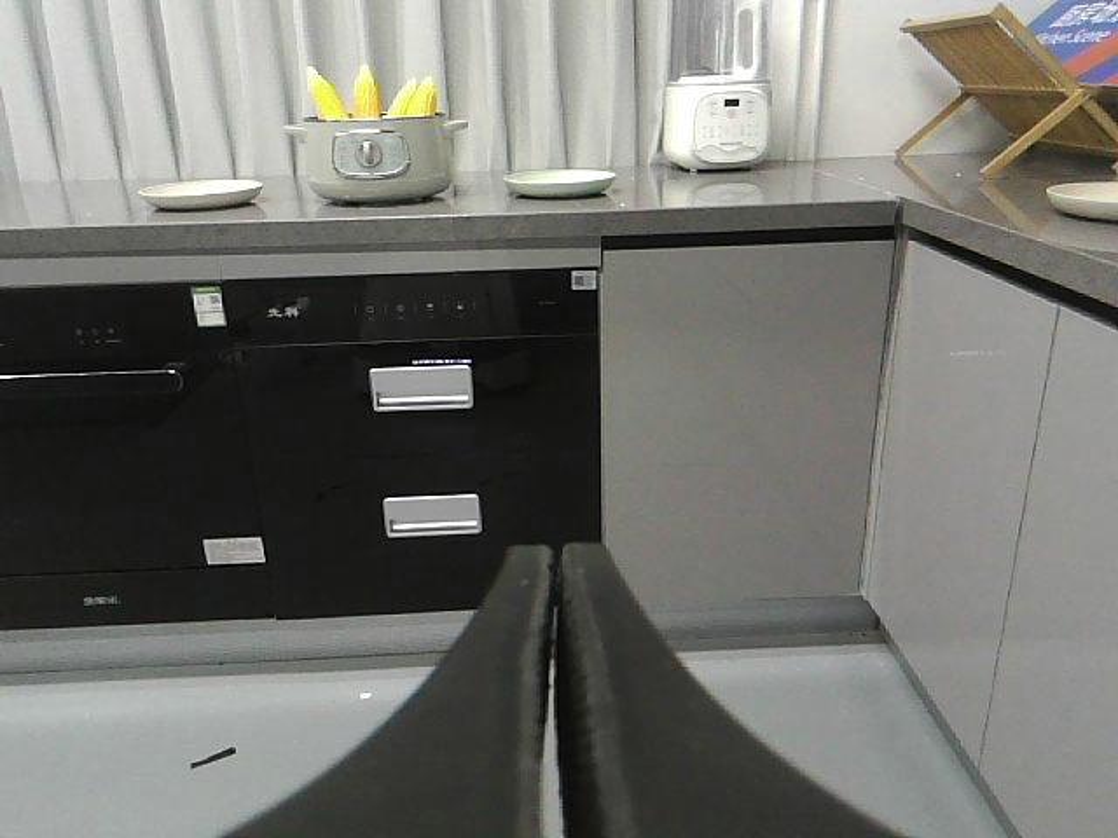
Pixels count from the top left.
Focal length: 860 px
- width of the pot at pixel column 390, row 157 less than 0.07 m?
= No.
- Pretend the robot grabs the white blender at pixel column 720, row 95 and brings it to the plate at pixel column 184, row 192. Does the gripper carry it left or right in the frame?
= left
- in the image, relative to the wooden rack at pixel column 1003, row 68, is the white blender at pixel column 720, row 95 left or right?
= left
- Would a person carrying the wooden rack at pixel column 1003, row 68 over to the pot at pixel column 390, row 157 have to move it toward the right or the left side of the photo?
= left
